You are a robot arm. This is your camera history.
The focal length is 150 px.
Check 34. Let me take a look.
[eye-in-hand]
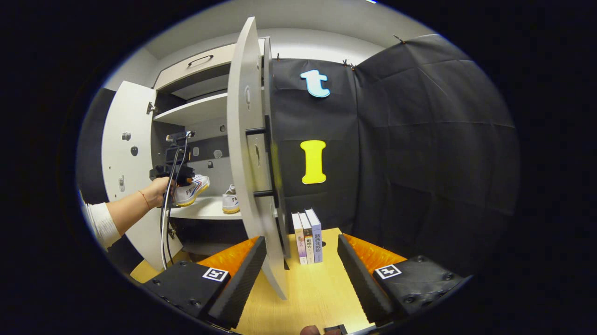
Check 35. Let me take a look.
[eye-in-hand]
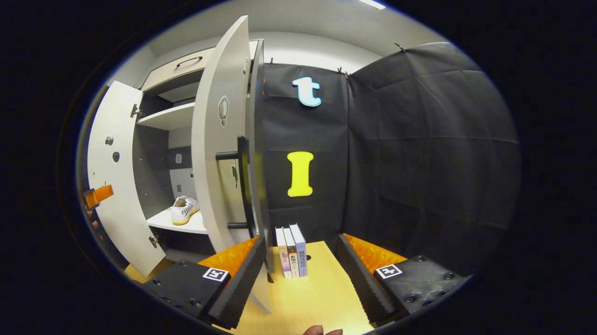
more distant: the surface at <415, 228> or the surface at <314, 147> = surface at <314, 147>
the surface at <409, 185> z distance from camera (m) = 0.589
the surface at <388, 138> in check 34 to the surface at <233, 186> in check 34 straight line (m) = 0.869
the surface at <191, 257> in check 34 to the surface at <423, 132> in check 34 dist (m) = 1.340
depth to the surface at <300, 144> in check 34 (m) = 0.962
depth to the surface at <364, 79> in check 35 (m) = 0.791
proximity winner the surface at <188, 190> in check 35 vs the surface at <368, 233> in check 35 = surface at <188, 190> in check 35
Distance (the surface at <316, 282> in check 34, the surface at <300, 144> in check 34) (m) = 0.883
